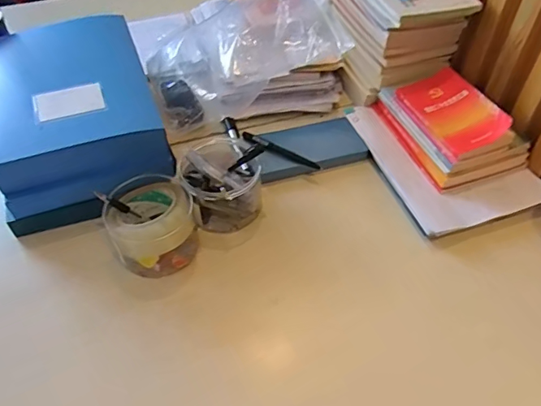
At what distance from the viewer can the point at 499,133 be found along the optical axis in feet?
2.393

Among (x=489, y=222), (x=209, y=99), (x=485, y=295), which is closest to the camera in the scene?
(x=485, y=295)

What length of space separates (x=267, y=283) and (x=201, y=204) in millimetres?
148

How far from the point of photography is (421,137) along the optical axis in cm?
75.6

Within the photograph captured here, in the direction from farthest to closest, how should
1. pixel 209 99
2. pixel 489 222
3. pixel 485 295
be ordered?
pixel 209 99 > pixel 489 222 > pixel 485 295

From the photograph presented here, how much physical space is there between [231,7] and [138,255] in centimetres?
53.7

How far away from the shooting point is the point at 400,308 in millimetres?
649

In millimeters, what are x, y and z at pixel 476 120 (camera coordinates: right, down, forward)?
(322, -129, 758)

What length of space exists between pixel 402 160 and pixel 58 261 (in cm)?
55.6

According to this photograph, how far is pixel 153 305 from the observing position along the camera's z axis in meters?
0.676

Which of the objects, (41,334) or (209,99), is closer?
(41,334)

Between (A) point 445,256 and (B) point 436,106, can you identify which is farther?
(B) point 436,106

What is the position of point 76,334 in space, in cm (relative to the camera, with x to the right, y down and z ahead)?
(-26.5, 18.1, 66.3)

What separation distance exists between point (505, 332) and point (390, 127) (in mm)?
386

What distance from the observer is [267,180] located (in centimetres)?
78.8

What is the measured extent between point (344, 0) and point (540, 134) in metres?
0.433

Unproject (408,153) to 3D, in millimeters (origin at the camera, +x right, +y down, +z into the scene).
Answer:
(228, -82, 797)

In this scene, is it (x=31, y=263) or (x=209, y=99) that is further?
(x=209, y=99)

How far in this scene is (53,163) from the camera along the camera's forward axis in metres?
0.669

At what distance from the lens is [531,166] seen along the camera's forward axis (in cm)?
77.0

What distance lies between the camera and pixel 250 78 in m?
0.872

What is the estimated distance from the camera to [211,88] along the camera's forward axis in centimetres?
88.4

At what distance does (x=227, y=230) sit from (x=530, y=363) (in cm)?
43.6
